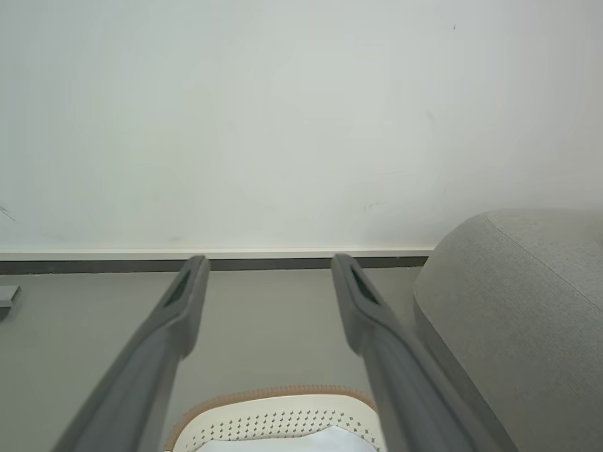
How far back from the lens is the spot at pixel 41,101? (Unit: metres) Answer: 0.489 m, roughly.
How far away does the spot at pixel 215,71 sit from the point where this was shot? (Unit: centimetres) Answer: About 54.8 cm.
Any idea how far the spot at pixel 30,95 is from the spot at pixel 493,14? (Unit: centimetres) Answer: Roughly 86.9 cm.
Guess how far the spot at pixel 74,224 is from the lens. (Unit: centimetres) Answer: About 62.6 cm.
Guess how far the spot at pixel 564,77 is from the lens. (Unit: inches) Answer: It's about 29.3 in away.
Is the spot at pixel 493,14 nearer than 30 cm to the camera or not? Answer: Nope.
